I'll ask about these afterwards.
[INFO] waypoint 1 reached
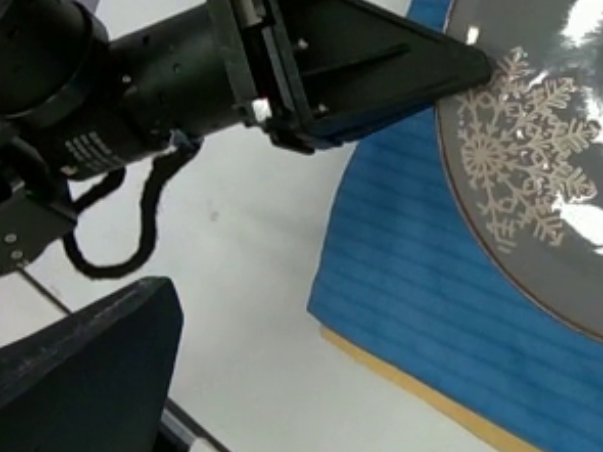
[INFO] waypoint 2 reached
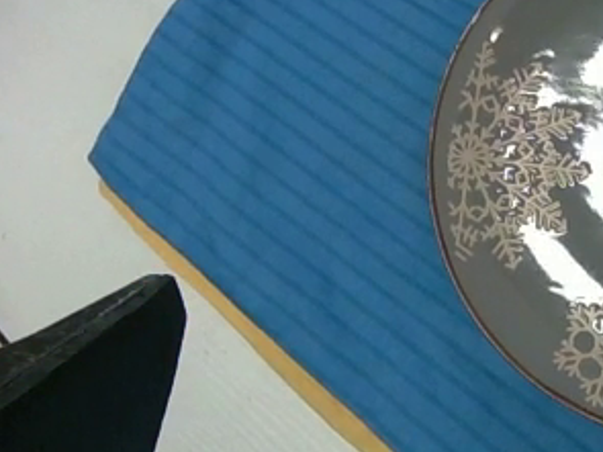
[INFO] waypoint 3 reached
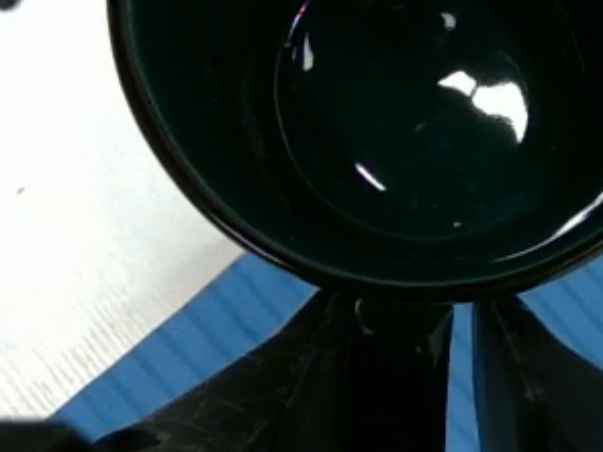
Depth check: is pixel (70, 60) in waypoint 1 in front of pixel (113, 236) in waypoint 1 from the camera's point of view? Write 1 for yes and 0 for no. 1
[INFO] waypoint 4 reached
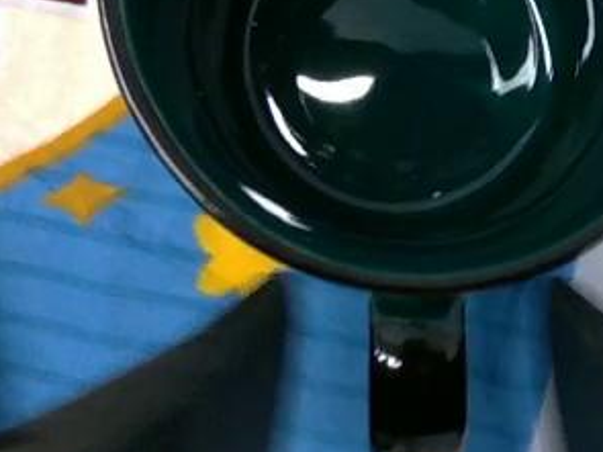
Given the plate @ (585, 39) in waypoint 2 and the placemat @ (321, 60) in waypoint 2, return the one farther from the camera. Looks like the placemat.
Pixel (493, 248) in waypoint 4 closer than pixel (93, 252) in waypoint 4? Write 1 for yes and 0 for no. 1
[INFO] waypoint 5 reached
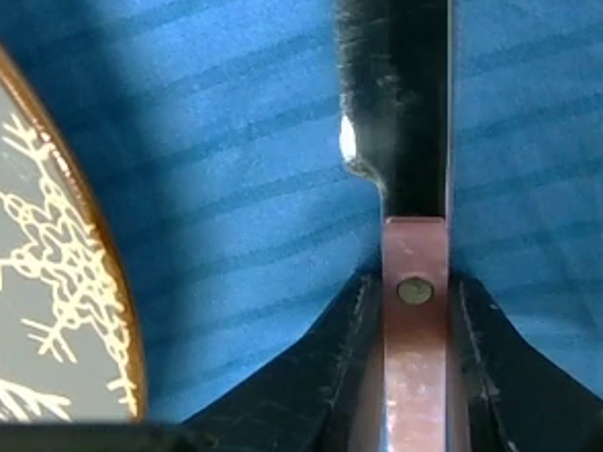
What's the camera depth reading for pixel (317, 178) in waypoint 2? Maybe 379 mm.
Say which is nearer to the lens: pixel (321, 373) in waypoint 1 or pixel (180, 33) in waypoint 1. Pretty sure it's pixel (180, 33) in waypoint 1.
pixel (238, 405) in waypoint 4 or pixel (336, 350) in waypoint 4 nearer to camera The closer one is pixel (238, 405) in waypoint 4.
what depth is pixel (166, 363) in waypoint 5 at Close to 159 mm.
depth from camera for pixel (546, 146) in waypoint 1 About 321 mm.
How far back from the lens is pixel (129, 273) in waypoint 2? Around 436 mm.
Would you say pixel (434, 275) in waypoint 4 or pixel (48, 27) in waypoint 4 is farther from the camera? Pixel (48, 27) in waypoint 4 is more distant.
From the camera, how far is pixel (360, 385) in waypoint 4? Approximately 189 mm.
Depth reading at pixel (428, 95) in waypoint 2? Pixel (428, 95) in waypoint 2 sits about 355 mm away.
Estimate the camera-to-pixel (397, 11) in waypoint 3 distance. Maybe 162 mm.
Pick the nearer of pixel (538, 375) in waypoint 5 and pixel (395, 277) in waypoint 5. Should be pixel (538, 375) in waypoint 5.
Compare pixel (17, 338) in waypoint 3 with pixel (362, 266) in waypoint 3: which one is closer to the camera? I'd say pixel (362, 266) in waypoint 3.
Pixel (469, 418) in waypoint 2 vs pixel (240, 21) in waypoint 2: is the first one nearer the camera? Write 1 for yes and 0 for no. 1
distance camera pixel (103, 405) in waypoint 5 The depth is 146 mm.
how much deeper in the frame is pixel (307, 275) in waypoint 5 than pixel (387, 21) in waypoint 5 Approximately 29 mm.
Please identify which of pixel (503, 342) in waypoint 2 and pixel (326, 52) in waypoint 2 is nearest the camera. Pixel (503, 342) in waypoint 2, I think.
